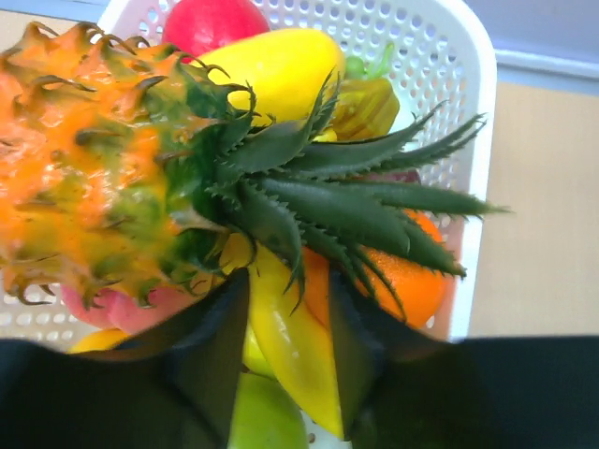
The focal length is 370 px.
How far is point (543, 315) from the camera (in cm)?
26.0
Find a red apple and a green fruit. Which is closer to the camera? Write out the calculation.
Red apple: pixel (211, 19), depth ≈ 23.3 cm
Green fruit: pixel (271, 421), depth ≈ 17.4 cm
Depths: 17.4 < 23.3
Answer: green fruit
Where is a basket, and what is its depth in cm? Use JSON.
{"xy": [468, 84], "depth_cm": 21.9}
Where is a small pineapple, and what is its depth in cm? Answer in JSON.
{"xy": [94, 159], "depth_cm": 9.2}
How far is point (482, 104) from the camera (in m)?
0.205
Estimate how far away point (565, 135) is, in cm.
30.3
